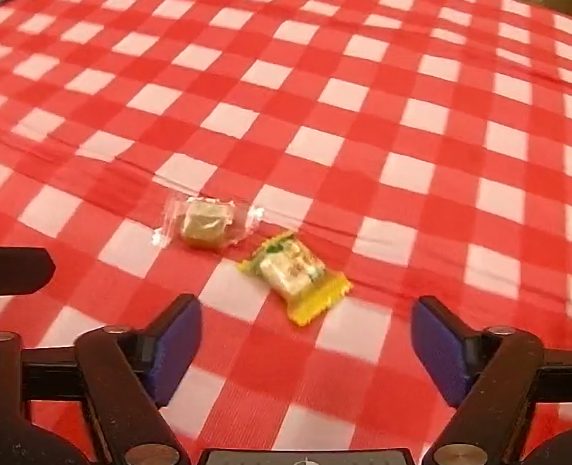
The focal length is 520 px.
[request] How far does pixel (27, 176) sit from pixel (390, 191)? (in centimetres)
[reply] They're about 20.0 centimetres apart.
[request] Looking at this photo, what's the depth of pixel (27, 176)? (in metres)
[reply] Somewhere near 0.268 metres.
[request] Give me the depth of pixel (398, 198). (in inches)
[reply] 10.6 inches, roughly.
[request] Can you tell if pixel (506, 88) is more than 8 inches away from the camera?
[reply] yes
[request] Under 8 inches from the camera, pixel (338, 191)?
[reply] no
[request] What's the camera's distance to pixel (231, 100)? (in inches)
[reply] Close to 12.6 inches.
